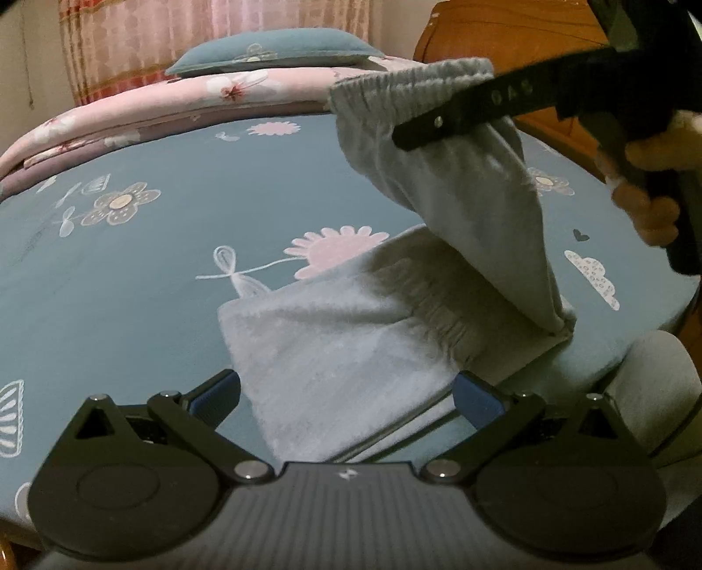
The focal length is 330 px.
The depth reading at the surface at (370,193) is 0.537 meters.
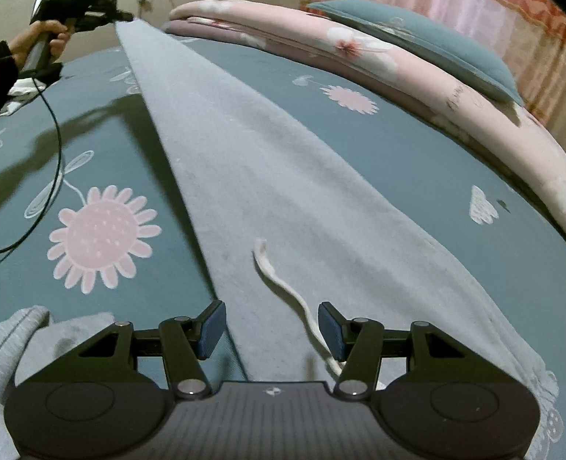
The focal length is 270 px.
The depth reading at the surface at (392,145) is 0.474 meters.
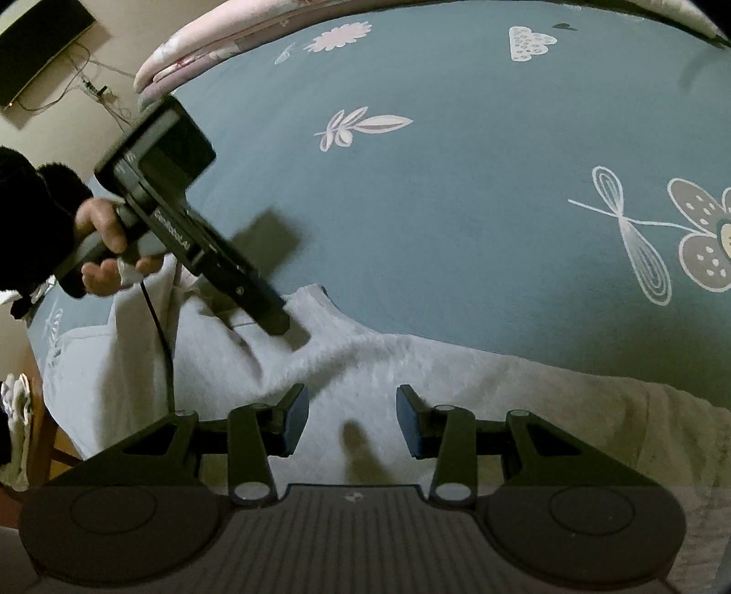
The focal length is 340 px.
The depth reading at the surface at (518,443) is 0.071 meters.
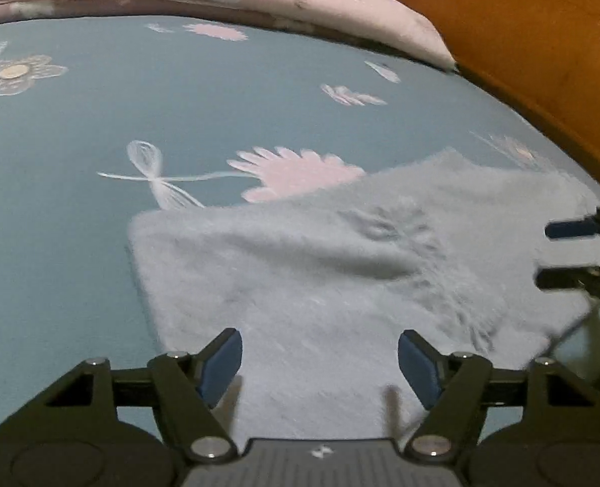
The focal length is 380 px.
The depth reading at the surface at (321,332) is 0.216 meters.
